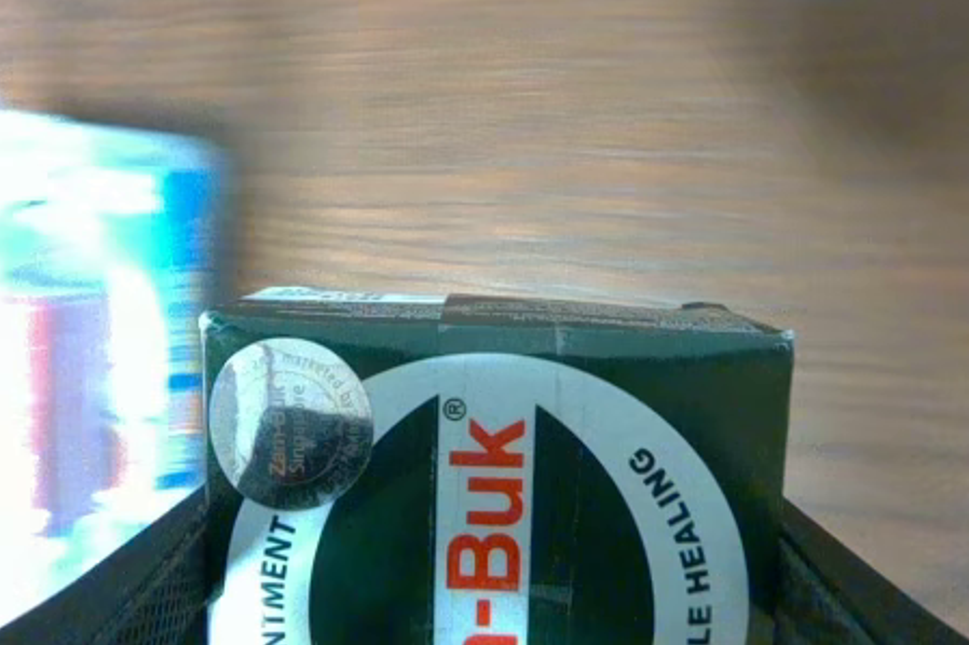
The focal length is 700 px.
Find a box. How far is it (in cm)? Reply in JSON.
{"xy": [536, 527], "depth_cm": 7.1}
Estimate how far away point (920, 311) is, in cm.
18.1
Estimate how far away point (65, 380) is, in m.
0.26
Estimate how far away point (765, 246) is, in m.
0.20
